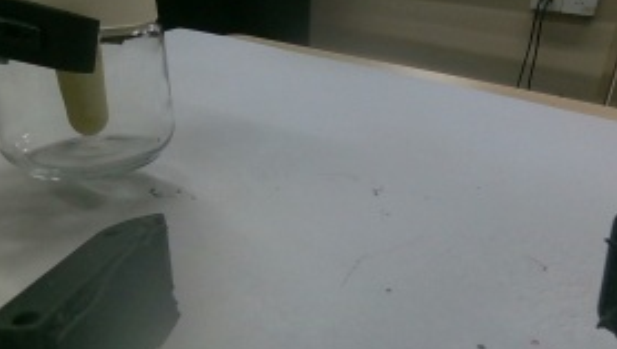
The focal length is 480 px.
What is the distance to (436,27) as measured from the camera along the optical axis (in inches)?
59.51

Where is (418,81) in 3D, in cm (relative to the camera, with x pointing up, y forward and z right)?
(9.1, 47.5, 10.9)

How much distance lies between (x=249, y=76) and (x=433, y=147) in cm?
22.9

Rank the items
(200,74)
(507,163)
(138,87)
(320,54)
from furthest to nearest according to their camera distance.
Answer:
(320,54), (200,74), (507,163), (138,87)

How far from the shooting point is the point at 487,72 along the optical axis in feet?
4.850

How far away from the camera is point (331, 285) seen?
0.215 m

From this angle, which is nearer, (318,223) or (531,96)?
(318,223)

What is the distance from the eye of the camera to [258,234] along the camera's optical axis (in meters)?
0.252

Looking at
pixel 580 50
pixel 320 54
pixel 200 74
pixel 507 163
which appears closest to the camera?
pixel 507 163

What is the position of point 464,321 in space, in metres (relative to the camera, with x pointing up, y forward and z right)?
(-0.061, 0.192, 0.065)

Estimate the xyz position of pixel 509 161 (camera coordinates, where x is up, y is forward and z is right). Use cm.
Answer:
(0.9, 32.0, 13.7)

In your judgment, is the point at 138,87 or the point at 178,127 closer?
the point at 138,87

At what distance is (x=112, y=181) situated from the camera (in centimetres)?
30.7

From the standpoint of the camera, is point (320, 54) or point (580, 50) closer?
point (320, 54)

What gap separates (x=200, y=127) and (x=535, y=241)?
0.253 meters

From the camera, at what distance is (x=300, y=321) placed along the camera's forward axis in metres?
0.196

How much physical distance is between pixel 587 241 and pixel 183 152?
0.845 feet

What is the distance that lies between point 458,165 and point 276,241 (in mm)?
141

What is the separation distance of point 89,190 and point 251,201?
9.9 cm

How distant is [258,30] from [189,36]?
741 mm

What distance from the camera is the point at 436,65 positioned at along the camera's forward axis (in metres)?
1.558

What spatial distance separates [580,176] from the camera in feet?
0.975

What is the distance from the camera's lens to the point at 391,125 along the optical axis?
0.376 m
